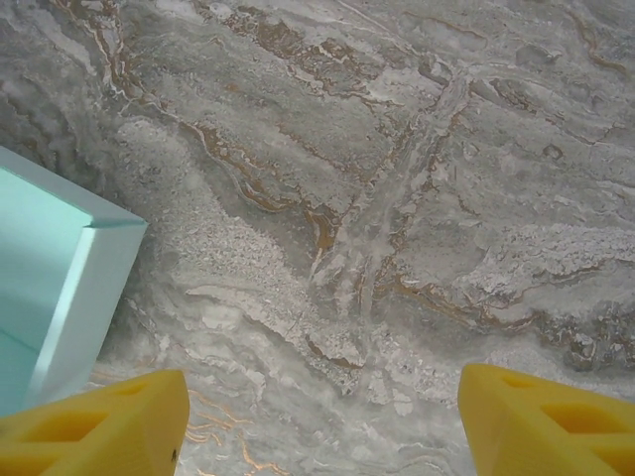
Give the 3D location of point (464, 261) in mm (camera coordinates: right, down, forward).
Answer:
(98, 15, 261)

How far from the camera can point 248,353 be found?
0.790 ft

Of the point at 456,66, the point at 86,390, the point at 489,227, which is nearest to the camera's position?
the point at 86,390

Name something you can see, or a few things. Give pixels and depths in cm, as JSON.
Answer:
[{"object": "paper box", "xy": [60, 269], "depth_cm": 23.7}]

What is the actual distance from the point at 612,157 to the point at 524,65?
0.309 ft

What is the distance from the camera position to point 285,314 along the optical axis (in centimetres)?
24.7

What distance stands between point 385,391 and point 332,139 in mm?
171

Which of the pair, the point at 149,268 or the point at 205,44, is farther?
the point at 205,44

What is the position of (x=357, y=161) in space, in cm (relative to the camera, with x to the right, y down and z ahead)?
(2.7, -5.4, 27.1)

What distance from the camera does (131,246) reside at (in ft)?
0.701

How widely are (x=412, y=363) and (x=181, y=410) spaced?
0.598 feet

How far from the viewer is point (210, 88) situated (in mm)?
276

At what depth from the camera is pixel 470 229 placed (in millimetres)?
265

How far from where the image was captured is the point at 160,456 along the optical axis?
3.17 inches

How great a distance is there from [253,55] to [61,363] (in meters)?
0.232

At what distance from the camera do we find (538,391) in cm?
7.5

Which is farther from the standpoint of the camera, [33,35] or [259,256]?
[33,35]

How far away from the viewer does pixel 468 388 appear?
89 millimetres
